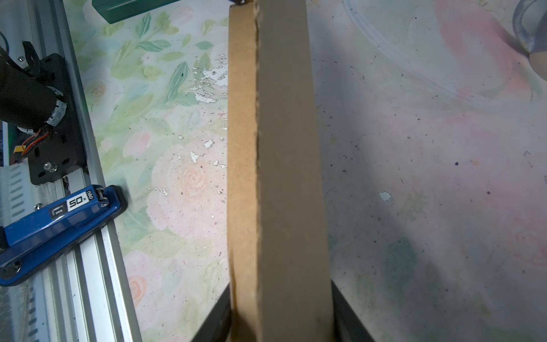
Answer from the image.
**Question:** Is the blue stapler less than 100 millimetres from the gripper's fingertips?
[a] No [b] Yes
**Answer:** a

